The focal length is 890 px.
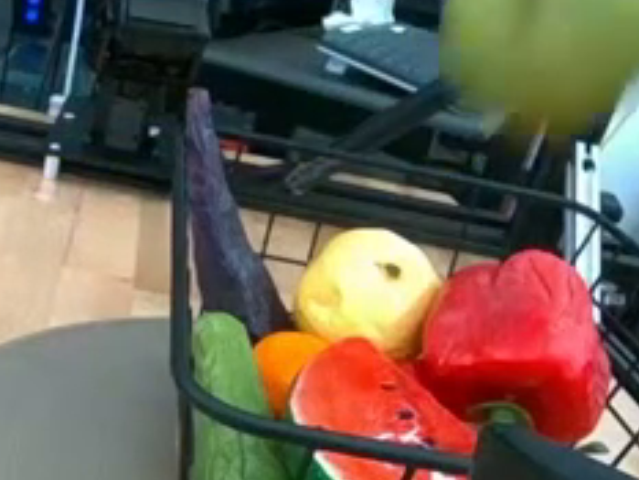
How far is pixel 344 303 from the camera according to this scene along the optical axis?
43.5 centimetres

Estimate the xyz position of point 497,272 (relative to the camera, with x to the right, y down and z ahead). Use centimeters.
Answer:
(7.9, 1.6, 43.4)

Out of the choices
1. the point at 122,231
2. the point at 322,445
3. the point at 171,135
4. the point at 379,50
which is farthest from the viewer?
the point at 379,50

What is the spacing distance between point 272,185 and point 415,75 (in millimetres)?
287

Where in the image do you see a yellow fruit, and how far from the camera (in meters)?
(371, 292), 0.437 meters

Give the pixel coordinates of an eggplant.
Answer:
(207, 218)

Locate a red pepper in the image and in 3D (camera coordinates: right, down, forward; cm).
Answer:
(522, 341), at (8.3, 4.4, 39.6)

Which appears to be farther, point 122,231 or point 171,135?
point 171,135

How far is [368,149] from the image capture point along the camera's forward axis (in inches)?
31.93

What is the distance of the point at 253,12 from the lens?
1.19 meters

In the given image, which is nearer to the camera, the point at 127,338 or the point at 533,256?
the point at 533,256

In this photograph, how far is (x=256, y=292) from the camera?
17.50 inches

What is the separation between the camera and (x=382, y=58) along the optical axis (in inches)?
42.57

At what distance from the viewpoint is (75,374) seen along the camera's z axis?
1.464 ft

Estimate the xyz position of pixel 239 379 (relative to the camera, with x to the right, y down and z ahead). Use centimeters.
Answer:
(-3.2, 5.5, 34.9)

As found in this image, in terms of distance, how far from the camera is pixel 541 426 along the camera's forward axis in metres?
0.40

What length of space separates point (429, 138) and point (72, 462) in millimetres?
694

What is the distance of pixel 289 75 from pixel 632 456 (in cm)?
64.1

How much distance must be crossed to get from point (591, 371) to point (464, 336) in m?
0.05

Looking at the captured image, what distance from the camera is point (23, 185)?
0.70 m
